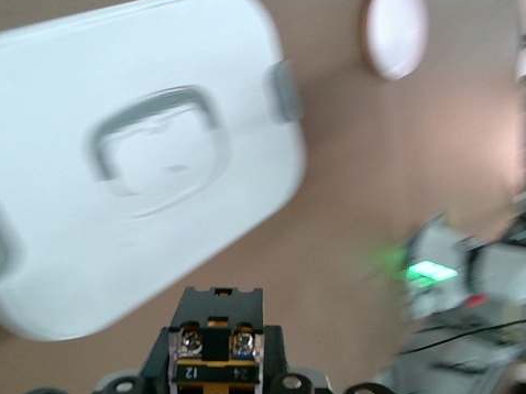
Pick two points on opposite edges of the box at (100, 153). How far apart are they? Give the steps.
Physical size: about 24.2 cm
Endpoints: (67, 17), (137, 306)
Apparent size = sqrt((137 - 67)^2 + (306 - 17)^2) = 297 px
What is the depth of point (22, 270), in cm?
31.1
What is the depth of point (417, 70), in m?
0.92
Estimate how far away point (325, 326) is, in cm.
82.2
